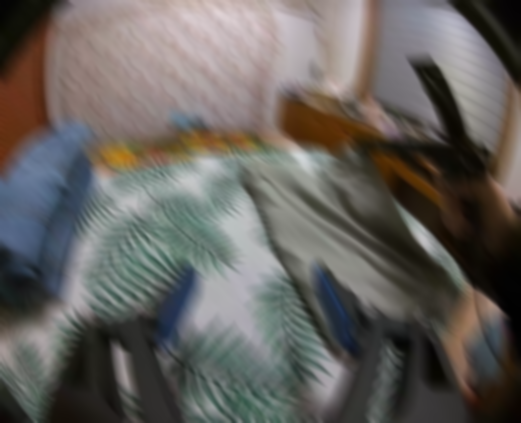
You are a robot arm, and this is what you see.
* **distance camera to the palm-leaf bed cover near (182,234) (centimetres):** 21
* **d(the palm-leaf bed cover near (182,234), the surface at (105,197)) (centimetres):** 16
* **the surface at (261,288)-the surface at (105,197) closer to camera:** surface at (261,288)
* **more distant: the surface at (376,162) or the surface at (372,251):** surface at (376,162)
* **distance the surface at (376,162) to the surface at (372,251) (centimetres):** 126
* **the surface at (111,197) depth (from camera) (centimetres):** 24
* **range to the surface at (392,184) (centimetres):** 111
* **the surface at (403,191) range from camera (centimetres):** 113
